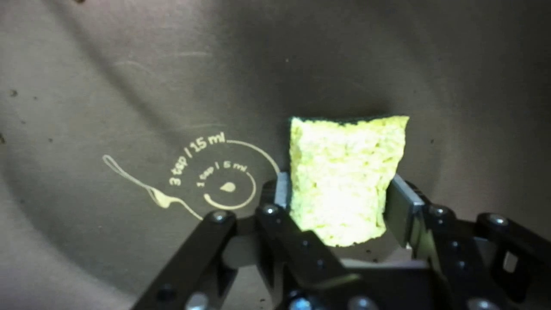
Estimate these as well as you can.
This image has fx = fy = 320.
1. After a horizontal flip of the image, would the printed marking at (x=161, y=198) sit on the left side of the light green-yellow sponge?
No.
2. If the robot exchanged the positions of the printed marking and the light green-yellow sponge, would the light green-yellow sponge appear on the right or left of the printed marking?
Left.
